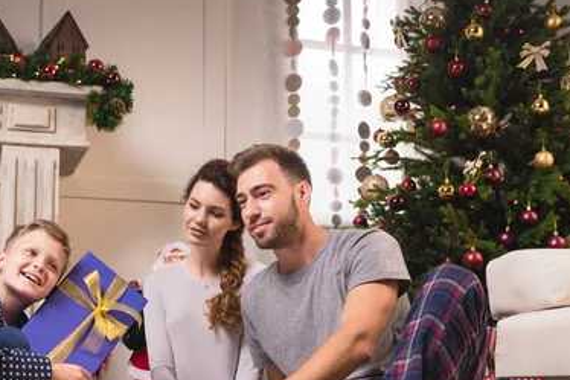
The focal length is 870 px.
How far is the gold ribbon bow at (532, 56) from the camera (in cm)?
321.7
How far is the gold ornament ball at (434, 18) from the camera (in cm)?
339.5
